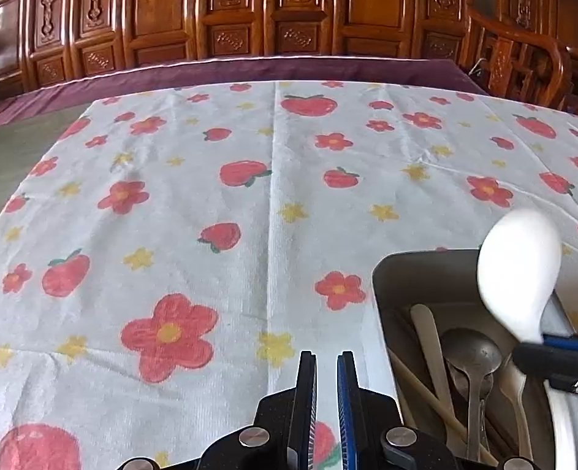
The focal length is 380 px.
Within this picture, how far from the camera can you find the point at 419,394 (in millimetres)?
194

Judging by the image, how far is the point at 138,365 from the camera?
222 mm

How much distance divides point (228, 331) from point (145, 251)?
112 mm

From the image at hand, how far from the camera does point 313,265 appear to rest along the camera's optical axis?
0.938ft

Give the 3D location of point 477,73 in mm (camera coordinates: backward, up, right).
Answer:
(-1000, 520, 571)

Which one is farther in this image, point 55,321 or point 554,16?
point 554,16

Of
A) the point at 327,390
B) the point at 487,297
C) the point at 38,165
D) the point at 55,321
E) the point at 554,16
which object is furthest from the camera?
the point at 554,16

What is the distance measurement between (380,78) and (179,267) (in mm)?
860

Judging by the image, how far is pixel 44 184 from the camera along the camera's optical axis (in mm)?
395

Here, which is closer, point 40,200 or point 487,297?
point 487,297

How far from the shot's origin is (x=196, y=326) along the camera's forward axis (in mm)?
246

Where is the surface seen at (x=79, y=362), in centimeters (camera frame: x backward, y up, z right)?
(-22.2, -8.3, -14.8)

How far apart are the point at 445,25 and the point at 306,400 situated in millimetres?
1333

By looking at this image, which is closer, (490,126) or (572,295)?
(572,295)

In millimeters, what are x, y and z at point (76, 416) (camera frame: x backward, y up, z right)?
(-192, -110, -139)

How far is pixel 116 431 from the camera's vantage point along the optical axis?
0.188 meters

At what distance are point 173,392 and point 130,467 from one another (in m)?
0.156

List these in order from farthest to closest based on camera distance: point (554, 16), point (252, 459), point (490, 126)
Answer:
point (554, 16) > point (490, 126) > point (252, 459)

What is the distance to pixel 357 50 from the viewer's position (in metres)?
1.127

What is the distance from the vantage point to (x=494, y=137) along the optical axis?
46.5 centimetres

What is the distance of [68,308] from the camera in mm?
257

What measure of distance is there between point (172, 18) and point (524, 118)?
42.82 inches

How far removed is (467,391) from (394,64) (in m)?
1.081
